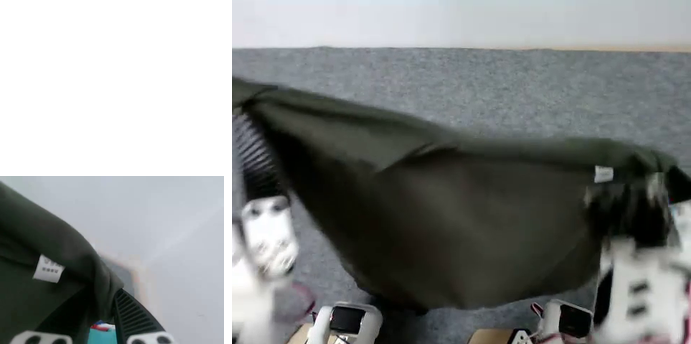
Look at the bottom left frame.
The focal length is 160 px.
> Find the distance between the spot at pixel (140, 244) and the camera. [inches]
approximately 26.4 inches
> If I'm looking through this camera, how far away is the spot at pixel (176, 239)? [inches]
approximately 26.3 inches
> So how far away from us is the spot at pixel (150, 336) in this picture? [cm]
approximately 7.5 centimetres
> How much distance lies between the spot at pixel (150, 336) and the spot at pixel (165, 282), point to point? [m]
approximately 0.618 metres
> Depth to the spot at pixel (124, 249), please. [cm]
approximately 67.9 centimetres
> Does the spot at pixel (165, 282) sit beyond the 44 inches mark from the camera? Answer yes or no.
no
